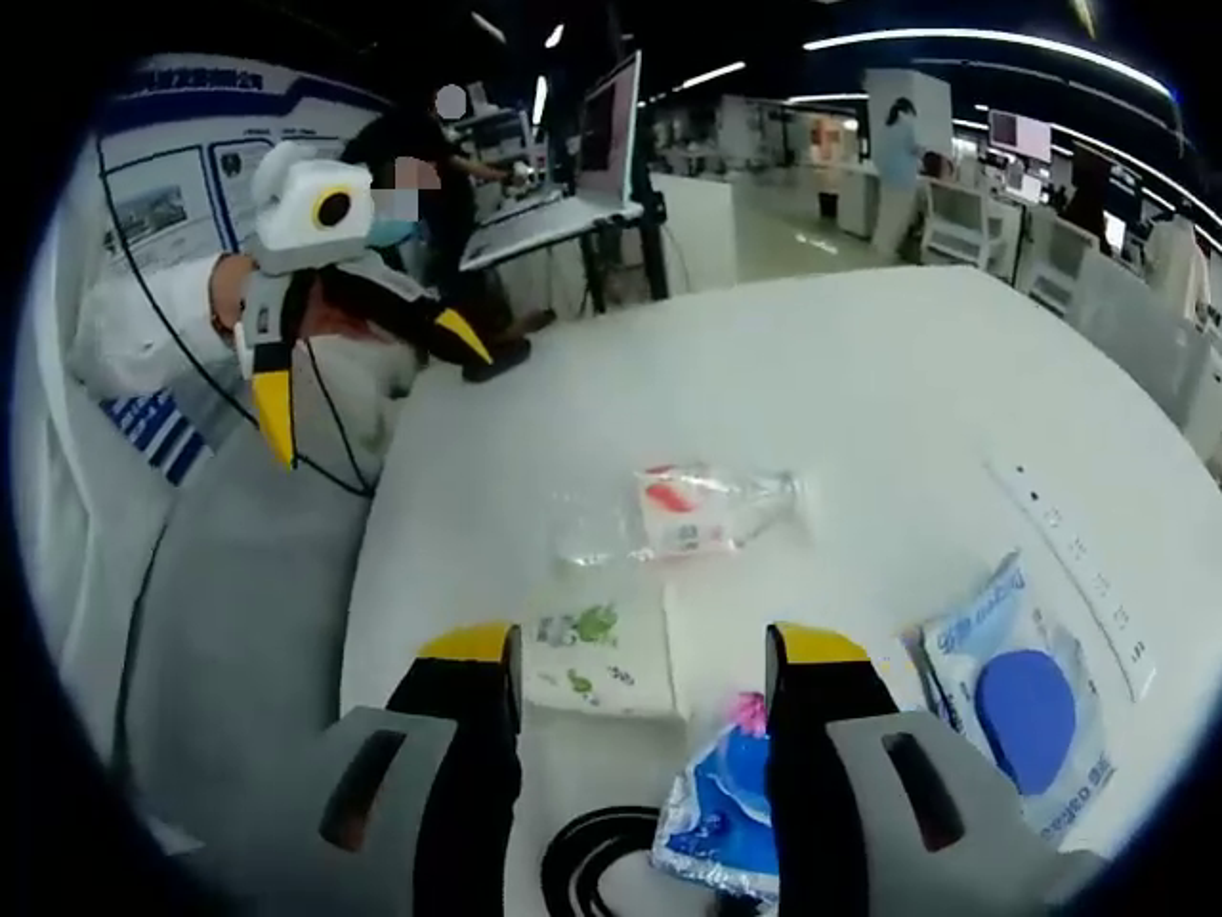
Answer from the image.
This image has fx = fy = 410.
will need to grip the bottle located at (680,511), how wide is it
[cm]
5.7 cm

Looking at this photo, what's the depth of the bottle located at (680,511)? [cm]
23.2 cm

